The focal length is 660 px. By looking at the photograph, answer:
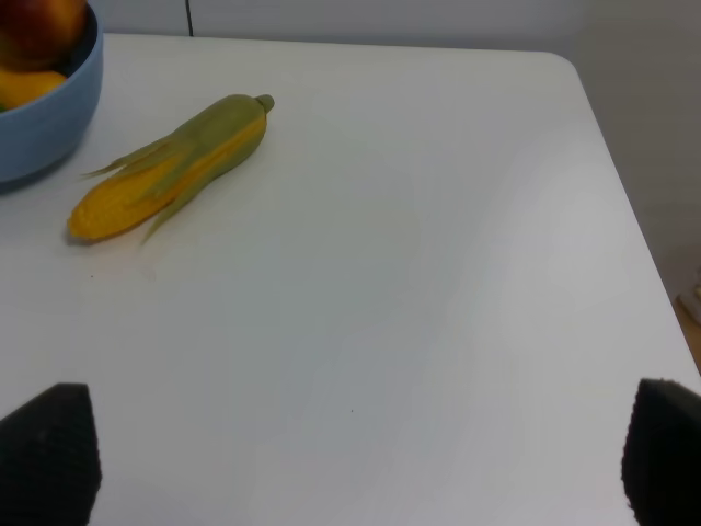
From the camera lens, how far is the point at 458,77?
66.7 cm

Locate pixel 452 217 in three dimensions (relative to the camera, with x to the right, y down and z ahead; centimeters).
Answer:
(8.6, -4.1, 54.0)

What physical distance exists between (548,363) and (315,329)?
0.531 ft

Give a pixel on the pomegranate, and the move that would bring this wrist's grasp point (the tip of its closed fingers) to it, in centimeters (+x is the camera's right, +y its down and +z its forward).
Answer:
[43,20], offset (-23.2, -21.6, 37.9)

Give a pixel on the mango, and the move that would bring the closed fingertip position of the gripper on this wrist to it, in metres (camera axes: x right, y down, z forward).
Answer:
[24,86], offset (-0.250, -0.168, 0.386)

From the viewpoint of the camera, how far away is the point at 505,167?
58.4cm

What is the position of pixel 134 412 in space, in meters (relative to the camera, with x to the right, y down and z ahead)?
(-0.132, 0.090, 0.412)

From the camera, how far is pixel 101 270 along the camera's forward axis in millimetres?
480

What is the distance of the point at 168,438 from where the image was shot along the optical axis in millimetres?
403

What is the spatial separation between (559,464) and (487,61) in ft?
1.425

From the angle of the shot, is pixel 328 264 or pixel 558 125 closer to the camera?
pixel 328 264

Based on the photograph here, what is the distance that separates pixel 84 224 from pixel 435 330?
0.260 meters

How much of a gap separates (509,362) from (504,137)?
24.4cm

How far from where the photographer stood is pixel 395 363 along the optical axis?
44.7cm

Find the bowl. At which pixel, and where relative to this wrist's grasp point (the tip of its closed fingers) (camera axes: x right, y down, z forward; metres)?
(50, 125), offset (-0.218, -0.133, 0.359)

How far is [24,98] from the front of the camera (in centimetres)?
50.5

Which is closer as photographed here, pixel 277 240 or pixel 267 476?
pixel 267 476

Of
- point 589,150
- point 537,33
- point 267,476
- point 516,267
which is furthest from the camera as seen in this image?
point 537,33

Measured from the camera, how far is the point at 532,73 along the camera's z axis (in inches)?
26.77

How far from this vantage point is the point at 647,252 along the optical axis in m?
0.529
